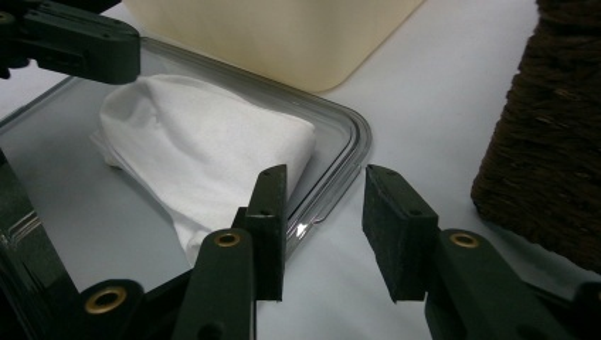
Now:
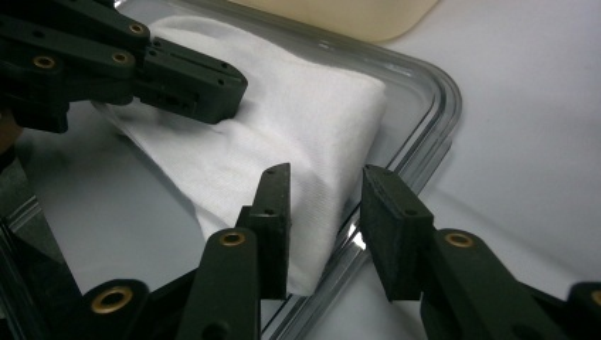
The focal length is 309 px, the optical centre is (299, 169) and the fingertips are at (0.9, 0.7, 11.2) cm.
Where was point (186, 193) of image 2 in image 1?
[166, 202]
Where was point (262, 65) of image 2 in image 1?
[216, 108]
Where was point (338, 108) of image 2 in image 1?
[279, 140]
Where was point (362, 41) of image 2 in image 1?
[302, 91]
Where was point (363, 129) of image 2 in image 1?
[297, 156]
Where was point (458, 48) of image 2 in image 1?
[373, 96]
